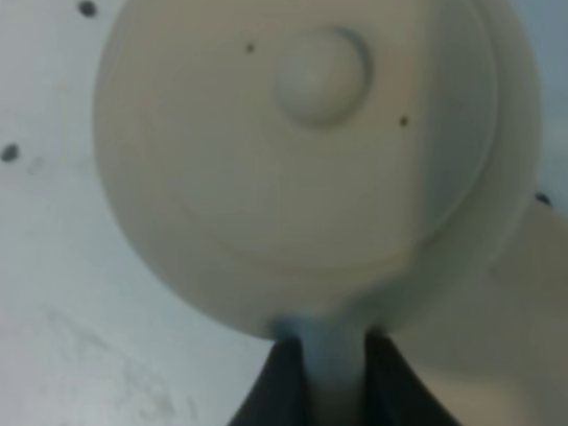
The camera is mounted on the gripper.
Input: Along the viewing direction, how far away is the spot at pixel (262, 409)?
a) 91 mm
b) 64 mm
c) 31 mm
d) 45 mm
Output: a)
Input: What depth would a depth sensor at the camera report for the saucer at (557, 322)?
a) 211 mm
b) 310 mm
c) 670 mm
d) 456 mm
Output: a)
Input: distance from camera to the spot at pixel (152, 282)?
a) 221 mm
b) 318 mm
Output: a)
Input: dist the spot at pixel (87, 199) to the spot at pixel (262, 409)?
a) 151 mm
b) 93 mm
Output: a)
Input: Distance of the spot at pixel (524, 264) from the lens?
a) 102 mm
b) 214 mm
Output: b)
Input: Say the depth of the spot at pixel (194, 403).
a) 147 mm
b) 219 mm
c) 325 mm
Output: b)
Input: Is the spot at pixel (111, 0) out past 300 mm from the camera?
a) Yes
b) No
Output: b)
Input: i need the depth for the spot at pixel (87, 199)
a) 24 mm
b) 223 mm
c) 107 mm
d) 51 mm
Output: b)
